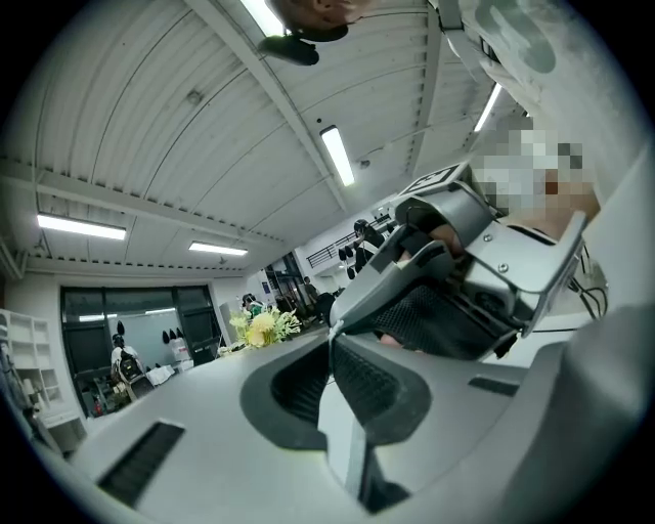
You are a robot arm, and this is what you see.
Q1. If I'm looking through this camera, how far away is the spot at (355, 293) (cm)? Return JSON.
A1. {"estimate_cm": 13}

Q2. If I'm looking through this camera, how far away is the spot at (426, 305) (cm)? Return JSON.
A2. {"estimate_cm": 12}

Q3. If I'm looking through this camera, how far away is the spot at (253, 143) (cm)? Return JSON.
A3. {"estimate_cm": 141}

